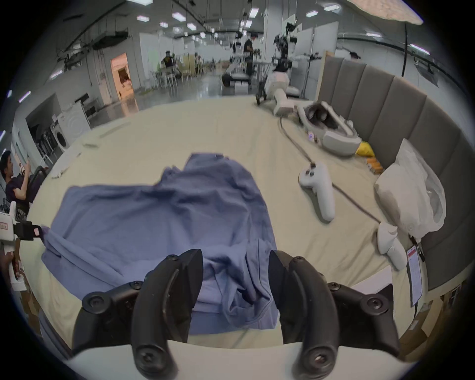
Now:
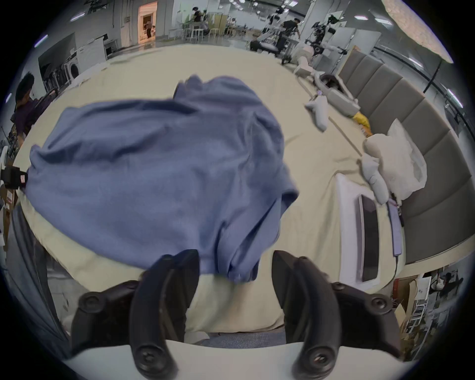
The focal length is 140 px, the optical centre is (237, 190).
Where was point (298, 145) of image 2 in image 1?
hidden
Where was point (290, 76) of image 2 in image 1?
[272, 123]
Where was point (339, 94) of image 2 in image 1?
[335, 135]
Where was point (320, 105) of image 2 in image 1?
[320, 182]
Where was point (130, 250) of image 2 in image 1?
out of view
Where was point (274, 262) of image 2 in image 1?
on the gripper
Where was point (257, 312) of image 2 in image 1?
out of view
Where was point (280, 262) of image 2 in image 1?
on the gripper
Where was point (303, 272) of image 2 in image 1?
on the gripper
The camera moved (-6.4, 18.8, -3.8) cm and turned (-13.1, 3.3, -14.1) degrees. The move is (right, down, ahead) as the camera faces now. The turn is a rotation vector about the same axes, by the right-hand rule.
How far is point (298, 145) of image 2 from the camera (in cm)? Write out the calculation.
Match in image 1: hidden, so can't triangulate
Depth by eye ≈ 23.2 cm
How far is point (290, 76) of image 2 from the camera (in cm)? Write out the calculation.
Match in image 1: (272, 123)
Lens distortion: too large to triangulate
Depth by eye ≈ 44.2 cm
